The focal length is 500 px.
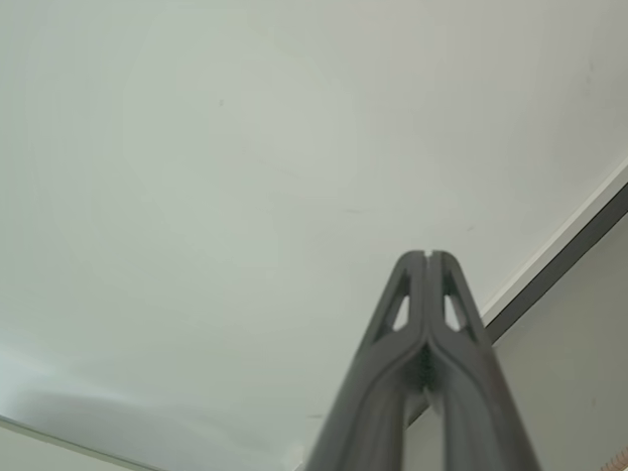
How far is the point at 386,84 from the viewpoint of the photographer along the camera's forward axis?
66.7 centimetres

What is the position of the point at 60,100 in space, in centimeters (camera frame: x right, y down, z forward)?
(-33.1, -18.1, 74.7)

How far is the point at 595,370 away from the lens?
25.17 inches

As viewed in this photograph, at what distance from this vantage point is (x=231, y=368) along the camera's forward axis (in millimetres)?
1007

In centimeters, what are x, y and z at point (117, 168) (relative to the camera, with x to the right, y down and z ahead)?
(-27.7, -9.6, 79.4)

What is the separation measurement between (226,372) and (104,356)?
21.9cm

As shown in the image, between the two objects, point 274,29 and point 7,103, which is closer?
point 274,29

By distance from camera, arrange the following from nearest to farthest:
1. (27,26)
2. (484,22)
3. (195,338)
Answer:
(484,22)
(27,26)
(195,338)

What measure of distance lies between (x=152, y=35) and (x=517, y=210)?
559 millimetres

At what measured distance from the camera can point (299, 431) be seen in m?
1.095

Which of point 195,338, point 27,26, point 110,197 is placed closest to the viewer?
point 27,26

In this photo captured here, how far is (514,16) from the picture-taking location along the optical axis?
592 mm

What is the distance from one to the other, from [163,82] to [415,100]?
33.3cm

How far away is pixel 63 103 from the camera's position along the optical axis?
2.459ft

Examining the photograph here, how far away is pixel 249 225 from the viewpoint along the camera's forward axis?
0.820m

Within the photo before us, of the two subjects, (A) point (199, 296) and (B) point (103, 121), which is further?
(A) point (199, 296)

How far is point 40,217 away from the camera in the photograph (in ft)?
2.820

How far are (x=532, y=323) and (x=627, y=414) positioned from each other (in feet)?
0.883

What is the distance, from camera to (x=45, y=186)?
825 millimetres

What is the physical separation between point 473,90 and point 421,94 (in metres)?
0.071

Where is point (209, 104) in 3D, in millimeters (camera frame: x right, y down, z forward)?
(-138, -178, 721)

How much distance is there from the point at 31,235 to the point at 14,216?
0.122 feet
